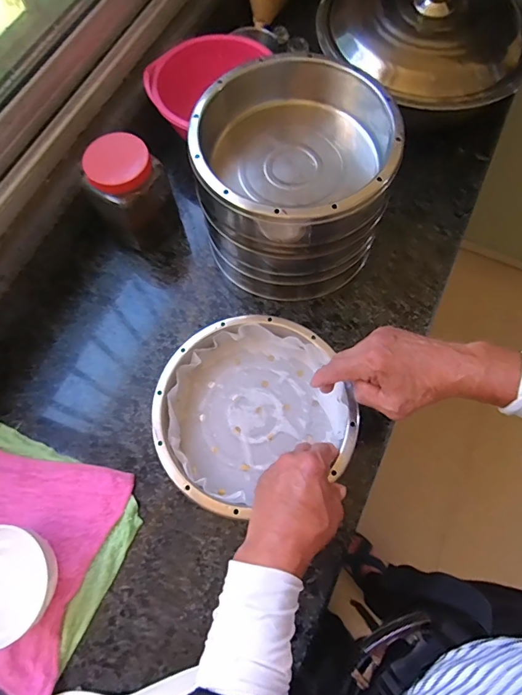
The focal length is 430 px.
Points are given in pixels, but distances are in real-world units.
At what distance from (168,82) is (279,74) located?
8.77 inches

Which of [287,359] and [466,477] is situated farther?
[466,477]

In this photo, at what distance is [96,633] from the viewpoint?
0.47 meters

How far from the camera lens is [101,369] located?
57.2cm

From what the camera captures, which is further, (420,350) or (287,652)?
(420,350)

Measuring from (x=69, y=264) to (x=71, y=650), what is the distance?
0.47 metres

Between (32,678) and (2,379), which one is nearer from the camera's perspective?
(32,678)

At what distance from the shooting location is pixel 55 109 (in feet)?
1.87

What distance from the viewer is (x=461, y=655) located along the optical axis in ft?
1.02

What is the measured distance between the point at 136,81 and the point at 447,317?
5.016ft

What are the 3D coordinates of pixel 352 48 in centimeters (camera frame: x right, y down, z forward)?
(13.6, -44.4, 63.4)

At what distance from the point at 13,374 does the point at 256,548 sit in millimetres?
422

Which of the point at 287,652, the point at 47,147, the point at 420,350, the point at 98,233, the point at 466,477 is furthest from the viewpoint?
the point at 466,477

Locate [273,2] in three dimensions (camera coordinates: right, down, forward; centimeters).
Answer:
(2.3, -62.2, 76.9)

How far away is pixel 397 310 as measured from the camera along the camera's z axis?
0.59 meters

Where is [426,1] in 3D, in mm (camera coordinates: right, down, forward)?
(237, -496, 611)

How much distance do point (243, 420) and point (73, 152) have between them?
437mm

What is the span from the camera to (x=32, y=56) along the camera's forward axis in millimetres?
546

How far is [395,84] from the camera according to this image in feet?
2.03

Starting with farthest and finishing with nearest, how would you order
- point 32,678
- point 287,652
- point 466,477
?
point 466,477
point 32,678
point 287,652

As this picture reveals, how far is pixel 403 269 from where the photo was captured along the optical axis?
615 millimetres

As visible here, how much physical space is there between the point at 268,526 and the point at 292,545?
0.03 metres

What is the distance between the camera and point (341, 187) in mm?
509
